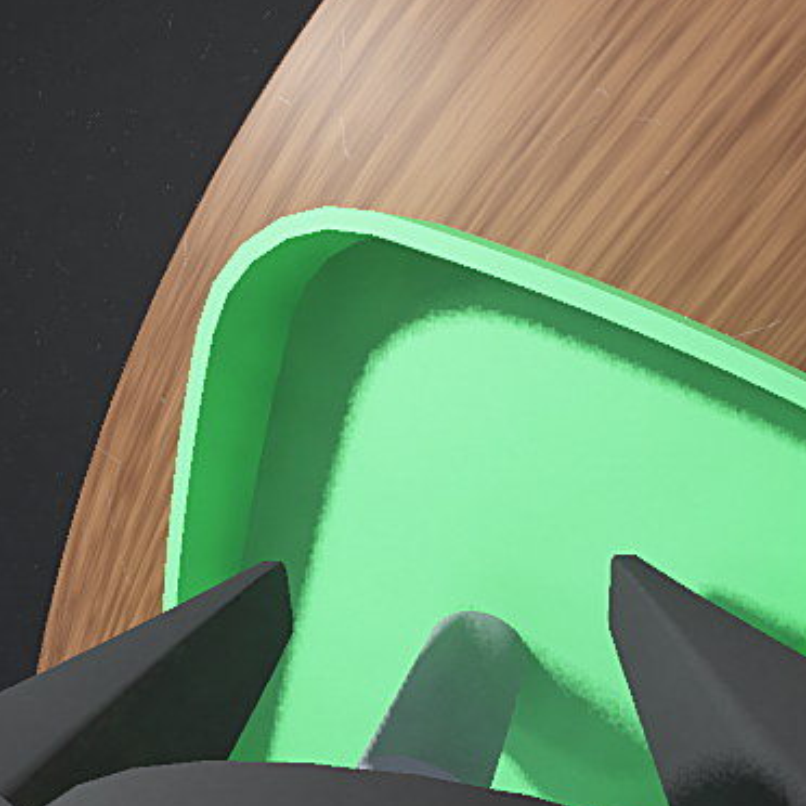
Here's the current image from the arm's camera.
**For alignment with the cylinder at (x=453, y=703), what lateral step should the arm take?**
The left/right gap between the gripper fingers and the cylinder at (x=453, y=703) measures 0.1 cm to the right.

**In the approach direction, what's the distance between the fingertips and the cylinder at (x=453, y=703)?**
Along the gripper's pointing direction, the cylinder at (x=453, y=703) lies ahead of the fingertips by 0.6 cm.

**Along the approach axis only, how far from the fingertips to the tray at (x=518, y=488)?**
The along-axis distance from the fingertips to the tray at (x=518, y=488) works out to 4.2 cm.

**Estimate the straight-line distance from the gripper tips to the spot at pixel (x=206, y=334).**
From the end effector fingertips to the spot at pixel (x=206, y=334) it is 8.5 cm.

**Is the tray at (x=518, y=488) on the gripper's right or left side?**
With respect to the fingers, the tray at (x=518, y=488) is located on the right.

